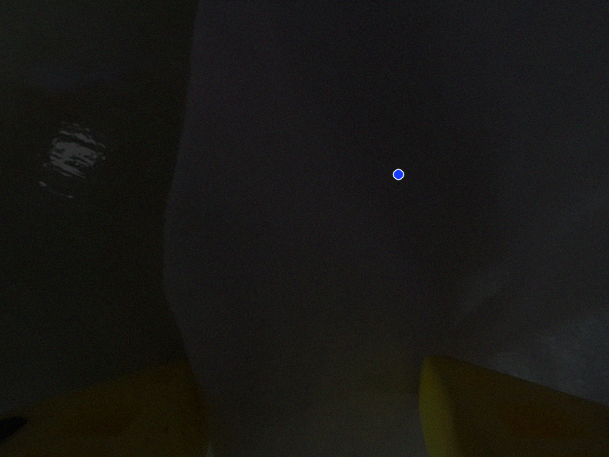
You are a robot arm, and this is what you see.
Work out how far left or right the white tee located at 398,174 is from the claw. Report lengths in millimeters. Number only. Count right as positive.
+15
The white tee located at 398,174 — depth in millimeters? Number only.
78
